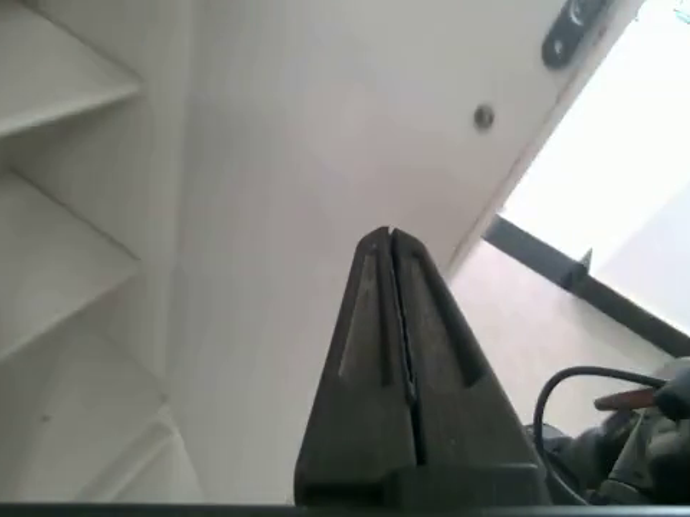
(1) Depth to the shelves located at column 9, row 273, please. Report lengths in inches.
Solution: Approximately 20.4 in.
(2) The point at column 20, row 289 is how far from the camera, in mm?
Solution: That's 514 mm.
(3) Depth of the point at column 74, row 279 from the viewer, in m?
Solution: The camera is 0.545 m from the point at column 74, row 279.
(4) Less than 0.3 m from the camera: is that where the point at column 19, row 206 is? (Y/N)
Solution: N.
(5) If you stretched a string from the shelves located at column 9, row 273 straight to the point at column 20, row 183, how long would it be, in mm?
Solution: It's about 137 mm.
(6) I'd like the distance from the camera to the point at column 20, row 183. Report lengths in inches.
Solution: Depth: 23.2 in.
